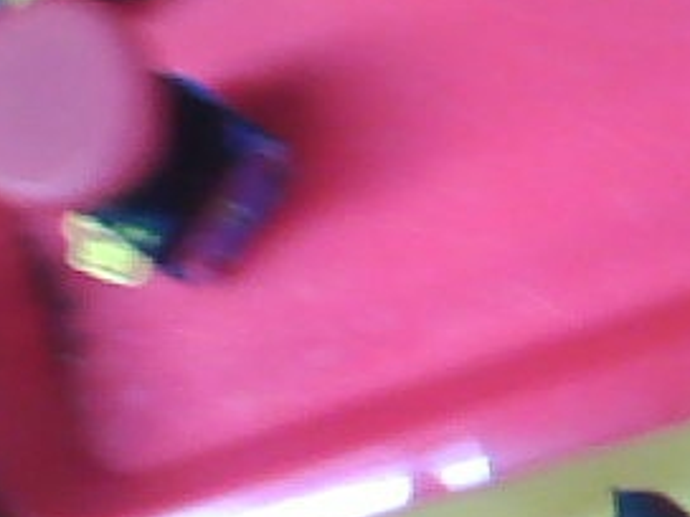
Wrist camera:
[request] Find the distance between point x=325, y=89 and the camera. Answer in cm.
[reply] 27.4 cm
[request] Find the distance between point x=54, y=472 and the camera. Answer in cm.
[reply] 25.8 cm
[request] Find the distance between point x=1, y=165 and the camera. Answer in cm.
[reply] 20.4 cm
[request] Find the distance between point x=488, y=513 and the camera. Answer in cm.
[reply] 24.6 cm
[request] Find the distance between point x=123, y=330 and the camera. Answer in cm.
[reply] 27.6 cm
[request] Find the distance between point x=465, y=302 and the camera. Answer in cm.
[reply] 26.1 cm
